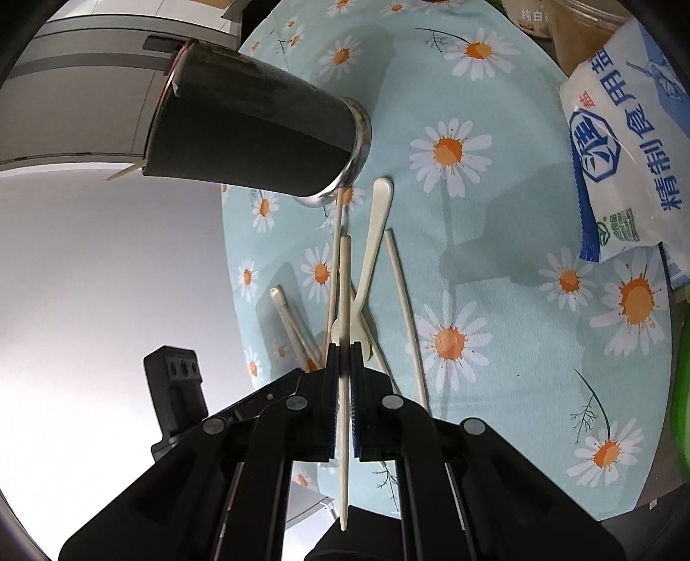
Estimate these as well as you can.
In camera coordinates, point (318, 193) has a depth of 0.236 meters.
Point (433, 149) and point (162, 201) are 1.643 meters apart.
Point (370, 323) has a depth from the camera of 0.216 meters.
From the viewpoint of this photo, point (162, 201) is 1.268 meters away.
When point (201, 319) and point (433, 149) are compared by camera distance, the farther is point (201, 319).
A straight line from point (201, 319) to point (370, 323) would be 1.388 meters long.
Point (123, 230) has a depth from the camera of 1.067 meters.
Seen from the camera, point (226, 390) lies at a depth of 1.320 meters.
